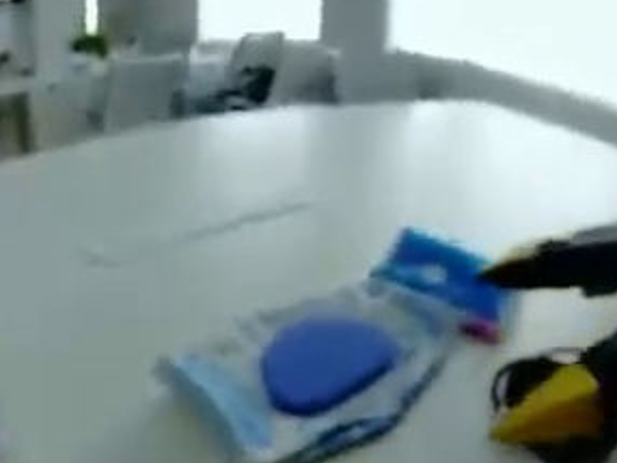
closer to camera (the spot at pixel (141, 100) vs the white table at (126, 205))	the white table at (126, 205)
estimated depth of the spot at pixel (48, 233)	19.7 inches
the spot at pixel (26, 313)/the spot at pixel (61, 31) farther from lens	the spot at pixel (61, 31)
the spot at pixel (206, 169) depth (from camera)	29.1 inches
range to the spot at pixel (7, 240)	19.0 inches
